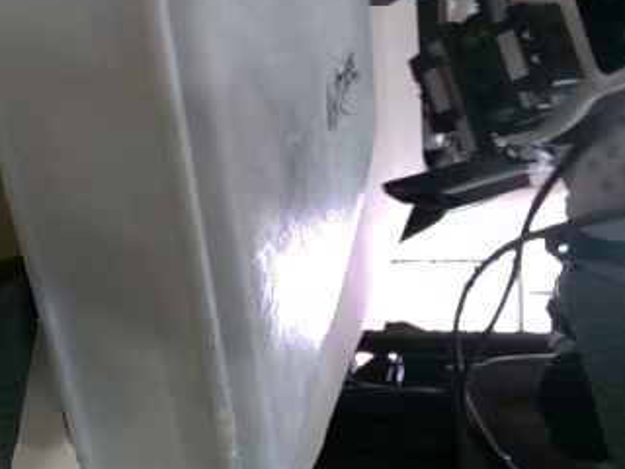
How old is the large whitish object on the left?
The photo can't show how old it is.
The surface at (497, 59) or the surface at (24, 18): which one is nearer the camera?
the surface at (24, 18)
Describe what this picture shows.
A large, smooth whitish object with a shiny glare and a dark smudge fills the left side, with dark equipment, black cables and a bright window-like area on the right.
